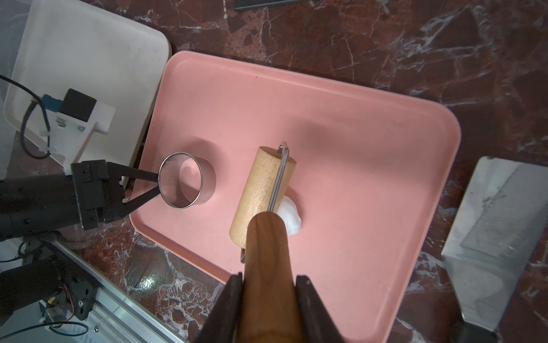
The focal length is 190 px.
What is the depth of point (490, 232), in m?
0.186
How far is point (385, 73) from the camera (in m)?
0.220
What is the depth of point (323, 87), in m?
0.234
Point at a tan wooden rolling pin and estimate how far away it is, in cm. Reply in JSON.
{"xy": [261, 189], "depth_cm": 17.6}
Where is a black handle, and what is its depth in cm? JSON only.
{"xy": [473, 333], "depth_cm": 17.7}
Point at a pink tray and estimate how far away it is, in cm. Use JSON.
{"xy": [356, 142], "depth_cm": 22.5}
